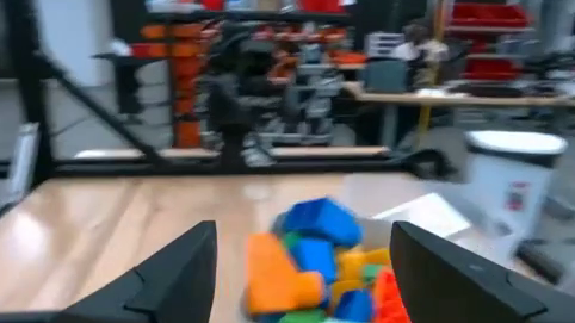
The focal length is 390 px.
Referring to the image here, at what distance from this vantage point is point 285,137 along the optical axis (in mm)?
2429

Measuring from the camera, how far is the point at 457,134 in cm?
348.9

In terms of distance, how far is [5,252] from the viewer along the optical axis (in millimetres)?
469

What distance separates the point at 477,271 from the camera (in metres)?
0.07

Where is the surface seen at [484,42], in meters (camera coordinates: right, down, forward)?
(2.099, -1.269, 4.233)

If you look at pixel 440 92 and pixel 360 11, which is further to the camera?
pixel 360 11

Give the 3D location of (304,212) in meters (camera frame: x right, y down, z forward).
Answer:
(0.016, 0.050, 0.376)

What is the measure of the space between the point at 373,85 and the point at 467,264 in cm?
240.3

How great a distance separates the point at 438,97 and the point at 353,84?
1.775ft

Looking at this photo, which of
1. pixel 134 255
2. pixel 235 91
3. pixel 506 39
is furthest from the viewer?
pixel 506 39

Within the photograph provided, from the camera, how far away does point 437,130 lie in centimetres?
257.3

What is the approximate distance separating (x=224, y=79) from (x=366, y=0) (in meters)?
4.54

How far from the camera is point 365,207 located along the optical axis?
0.56m

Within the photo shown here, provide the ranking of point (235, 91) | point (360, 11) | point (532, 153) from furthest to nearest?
point (360, 11), point (532, 153), point (235, 91)

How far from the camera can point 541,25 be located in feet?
15.55

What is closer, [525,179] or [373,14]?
[525,179]

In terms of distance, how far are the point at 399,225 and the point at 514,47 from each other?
4.99 m

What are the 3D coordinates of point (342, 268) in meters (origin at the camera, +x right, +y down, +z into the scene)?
(0.051, 0.099, 0.356)

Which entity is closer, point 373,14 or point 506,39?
point 506,39

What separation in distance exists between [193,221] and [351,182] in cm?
23.7

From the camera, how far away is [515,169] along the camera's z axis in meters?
2.01

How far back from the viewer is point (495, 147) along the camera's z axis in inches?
77.87

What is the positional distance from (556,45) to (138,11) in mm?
4839
